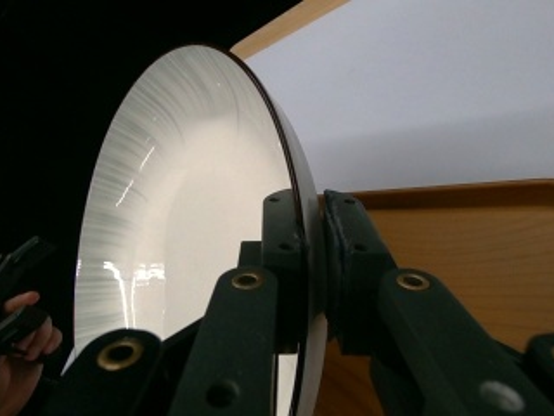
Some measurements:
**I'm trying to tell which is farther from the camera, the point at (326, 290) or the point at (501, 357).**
the point at (326, 290)

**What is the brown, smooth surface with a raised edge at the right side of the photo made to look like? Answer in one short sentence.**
It looks like wood.

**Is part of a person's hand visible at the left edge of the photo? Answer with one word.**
Yes

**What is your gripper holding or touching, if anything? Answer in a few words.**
A white plate with a dark rim.

